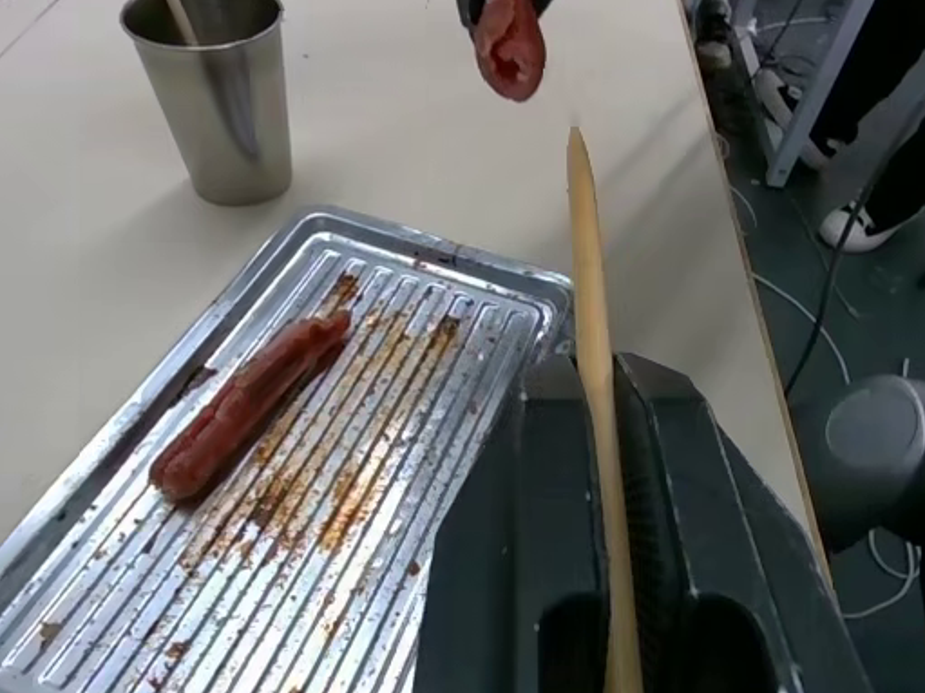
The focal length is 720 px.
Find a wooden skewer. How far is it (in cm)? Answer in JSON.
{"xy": [591, 348], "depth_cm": 9.7}
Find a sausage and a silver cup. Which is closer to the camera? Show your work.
Sausage: at (509, 42), depth ≈ 17.2 cm
Silver cup: at (207, 87), depth ≈ 29.6 cm
Compare the depths: 17.2 < 29.6
Answer: sausage
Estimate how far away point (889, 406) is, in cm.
43.9
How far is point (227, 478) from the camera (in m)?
0.245
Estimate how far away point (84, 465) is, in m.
0.240
